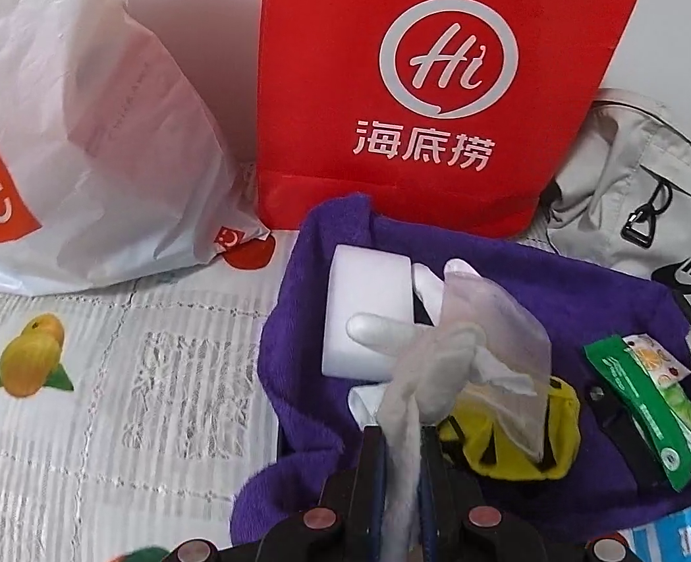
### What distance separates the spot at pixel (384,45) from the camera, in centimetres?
20.8 centimetres.

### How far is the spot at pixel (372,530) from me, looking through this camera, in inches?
2.8 inches.

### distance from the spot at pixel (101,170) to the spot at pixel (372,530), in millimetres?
199 millimetres.

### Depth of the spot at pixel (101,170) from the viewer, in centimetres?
17.5 centimetres.

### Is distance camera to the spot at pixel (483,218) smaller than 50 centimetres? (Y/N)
Y.

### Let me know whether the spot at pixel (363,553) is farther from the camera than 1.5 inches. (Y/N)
Y.

